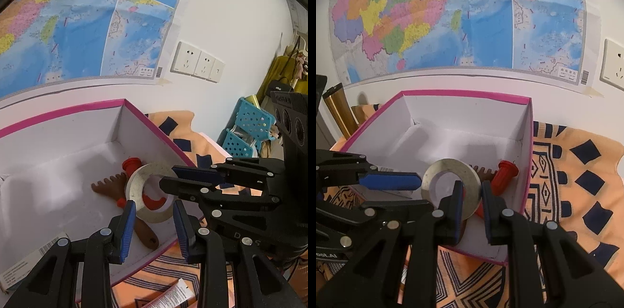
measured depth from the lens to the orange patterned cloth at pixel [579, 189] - 8.3 inches.
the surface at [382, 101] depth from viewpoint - 16.6 inches.
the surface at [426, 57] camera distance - 10.3 inches.
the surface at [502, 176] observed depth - 8.6 inches.
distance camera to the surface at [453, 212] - 3.2 inches.
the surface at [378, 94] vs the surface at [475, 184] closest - The surface at [475, 184].
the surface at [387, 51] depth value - 10.7 inches.
